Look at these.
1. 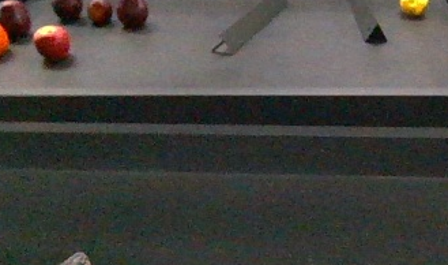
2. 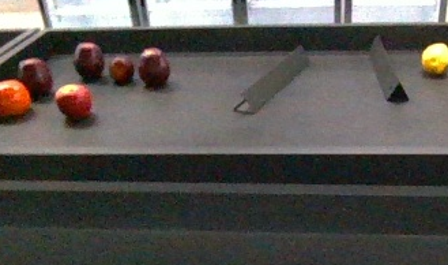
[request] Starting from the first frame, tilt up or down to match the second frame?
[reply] up
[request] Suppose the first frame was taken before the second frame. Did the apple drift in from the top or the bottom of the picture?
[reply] the top
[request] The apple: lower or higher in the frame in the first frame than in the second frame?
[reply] higher
